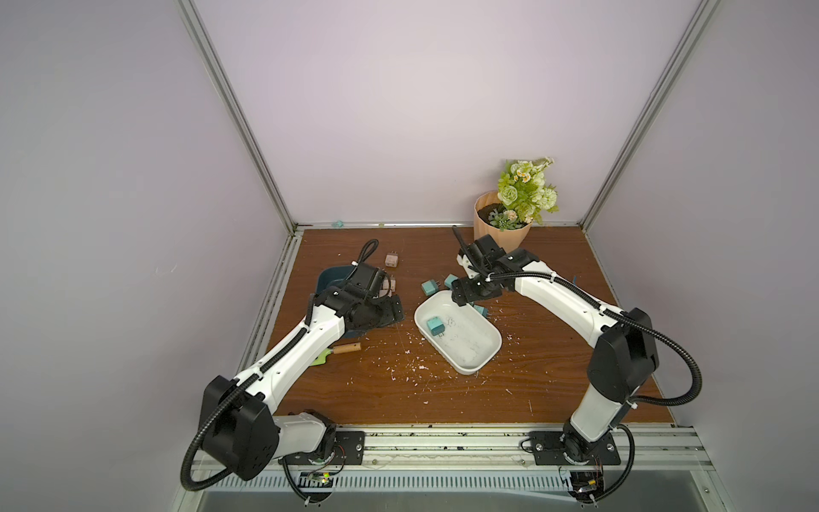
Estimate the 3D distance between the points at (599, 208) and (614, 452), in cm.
79.8
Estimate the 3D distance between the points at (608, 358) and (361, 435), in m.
0.605
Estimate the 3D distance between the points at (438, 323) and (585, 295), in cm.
49.1
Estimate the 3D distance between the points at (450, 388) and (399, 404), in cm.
14.3
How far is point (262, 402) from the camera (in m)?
0.407
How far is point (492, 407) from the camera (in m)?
0.810
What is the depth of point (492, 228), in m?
0.979
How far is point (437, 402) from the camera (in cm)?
81.7
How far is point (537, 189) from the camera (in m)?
0.914
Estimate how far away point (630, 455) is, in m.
0.703
